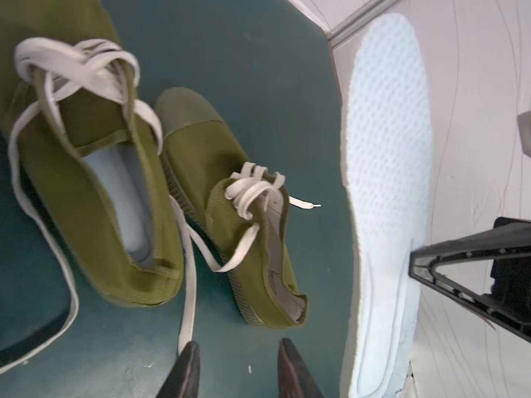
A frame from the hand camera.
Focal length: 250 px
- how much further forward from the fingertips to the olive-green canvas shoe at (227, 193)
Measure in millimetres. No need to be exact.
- 145 mm or so.
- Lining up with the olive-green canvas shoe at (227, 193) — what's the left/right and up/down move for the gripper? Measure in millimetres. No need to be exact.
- Translate 9 mm to the left and 5 mm up.
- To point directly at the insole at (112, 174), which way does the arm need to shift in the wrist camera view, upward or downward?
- Move up in the image.
